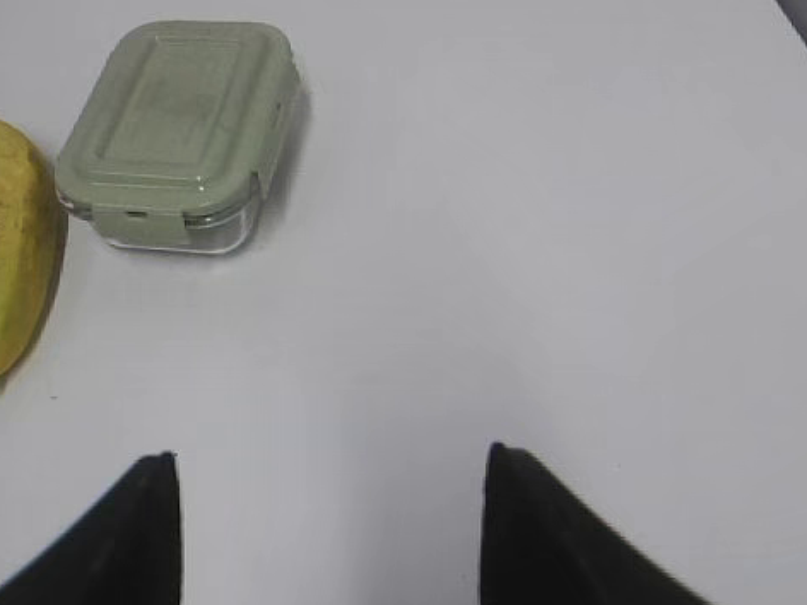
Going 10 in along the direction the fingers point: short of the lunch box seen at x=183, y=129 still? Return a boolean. True
